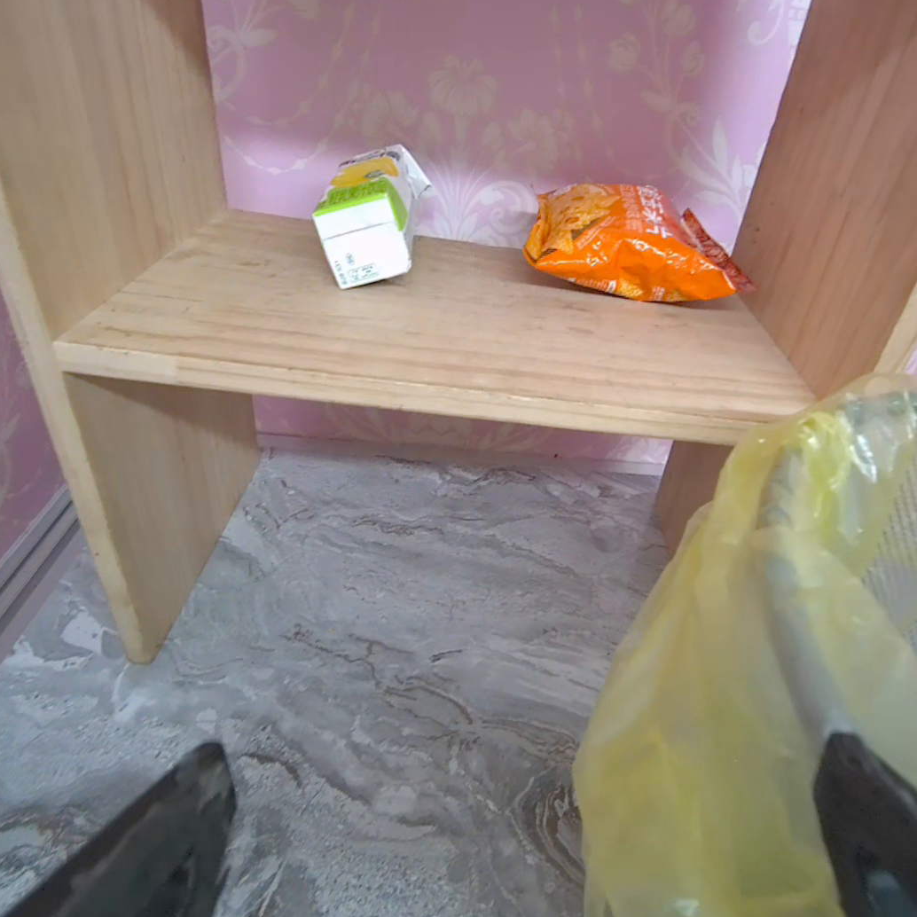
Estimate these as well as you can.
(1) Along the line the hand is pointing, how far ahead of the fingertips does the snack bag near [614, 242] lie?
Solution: around 31.1 centimeters
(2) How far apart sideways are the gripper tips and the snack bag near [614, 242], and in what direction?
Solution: right 5.3 centimeters
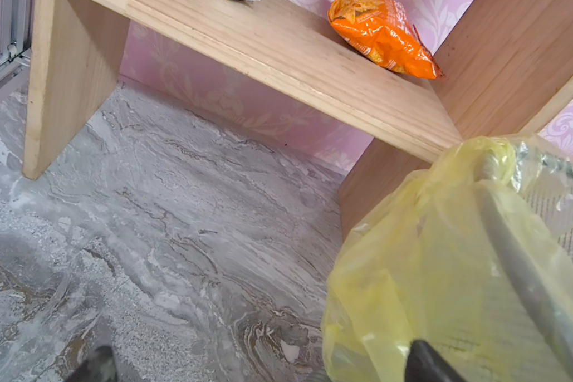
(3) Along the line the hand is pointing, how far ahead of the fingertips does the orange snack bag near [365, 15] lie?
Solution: around 34.2 centimeters
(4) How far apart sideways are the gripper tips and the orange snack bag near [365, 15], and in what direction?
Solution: right 10.6 centimeters
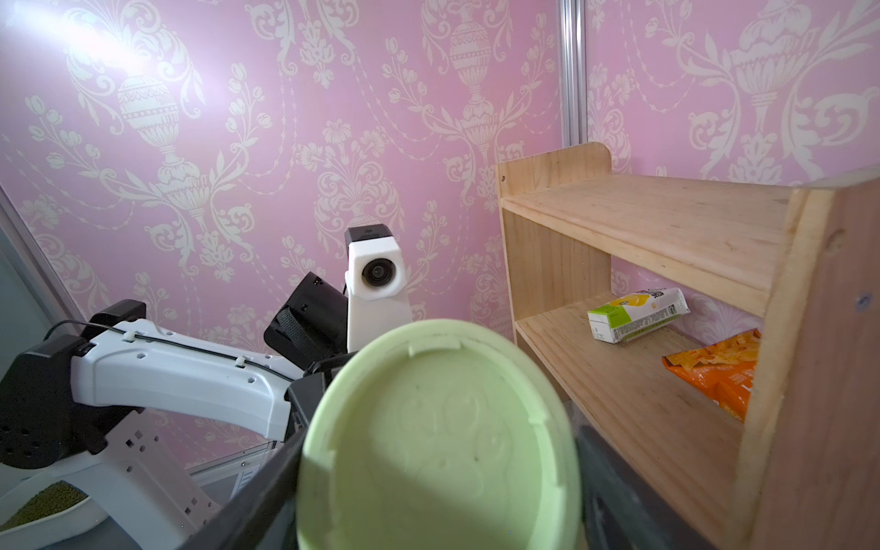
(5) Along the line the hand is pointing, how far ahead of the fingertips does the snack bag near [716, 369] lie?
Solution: around 19.7 centimeters
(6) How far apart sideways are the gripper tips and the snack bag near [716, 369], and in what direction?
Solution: right 30.1 centimeters
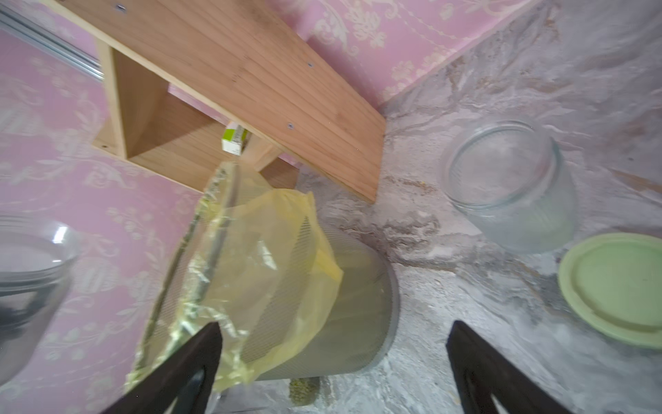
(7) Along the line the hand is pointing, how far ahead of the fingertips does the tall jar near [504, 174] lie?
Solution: around 10.3 centimeters
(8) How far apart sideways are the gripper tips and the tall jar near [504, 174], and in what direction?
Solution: right 12.9 centimeters
